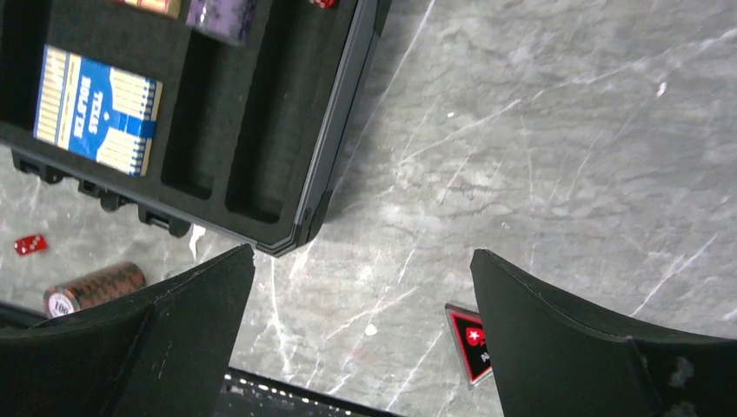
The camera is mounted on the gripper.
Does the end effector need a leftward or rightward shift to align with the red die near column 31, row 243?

left

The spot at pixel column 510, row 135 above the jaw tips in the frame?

yes

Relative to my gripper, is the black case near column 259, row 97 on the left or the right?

left

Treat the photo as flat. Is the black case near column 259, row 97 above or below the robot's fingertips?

above

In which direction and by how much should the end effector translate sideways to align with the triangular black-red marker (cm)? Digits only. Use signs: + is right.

+7.5

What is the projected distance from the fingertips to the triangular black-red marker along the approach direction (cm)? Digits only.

3.1

